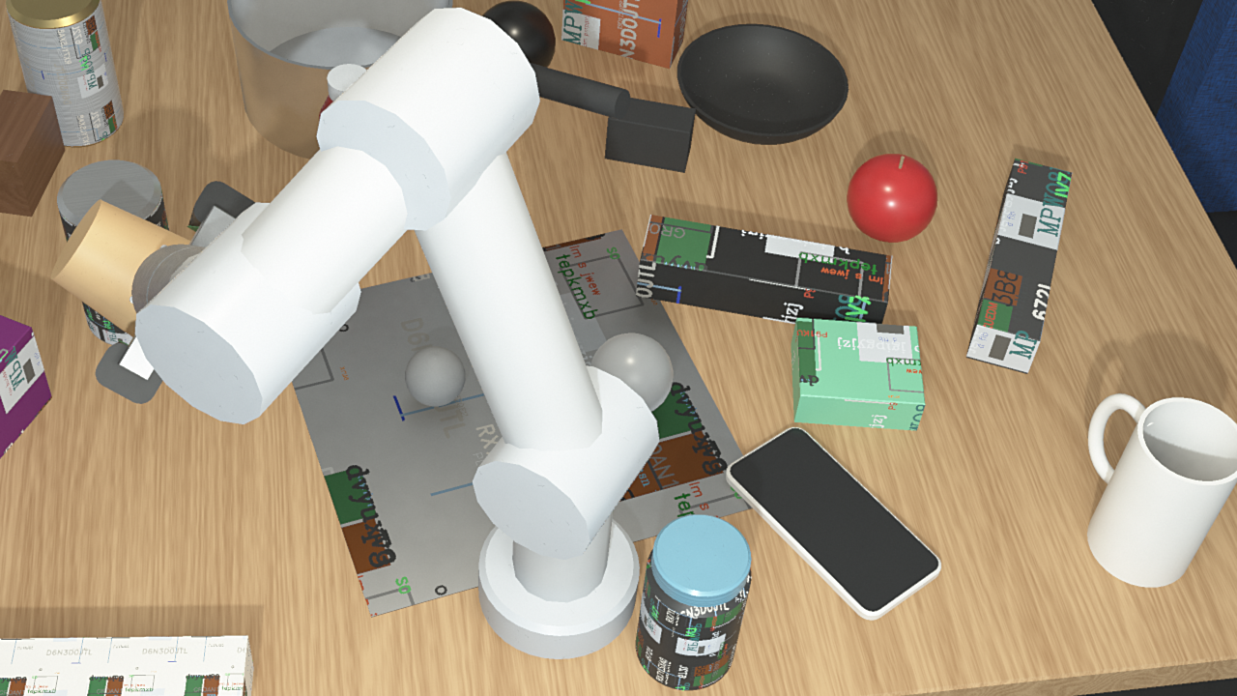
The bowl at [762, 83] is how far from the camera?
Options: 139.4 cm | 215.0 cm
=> 139.4 cm
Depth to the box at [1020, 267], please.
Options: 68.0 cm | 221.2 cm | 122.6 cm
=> 122.6 cm
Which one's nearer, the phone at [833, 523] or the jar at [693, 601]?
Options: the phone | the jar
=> the jar
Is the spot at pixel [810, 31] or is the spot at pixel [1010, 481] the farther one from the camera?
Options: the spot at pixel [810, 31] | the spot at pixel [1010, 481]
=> the spot at pixel [810, 31]
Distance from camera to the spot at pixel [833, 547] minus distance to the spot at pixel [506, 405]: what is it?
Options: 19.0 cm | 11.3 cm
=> 19.0 cm
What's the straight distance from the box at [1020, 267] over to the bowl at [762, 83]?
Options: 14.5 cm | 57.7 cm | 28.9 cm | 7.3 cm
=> 28.9 cm
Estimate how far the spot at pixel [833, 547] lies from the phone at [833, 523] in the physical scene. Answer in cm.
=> 1.9 cm
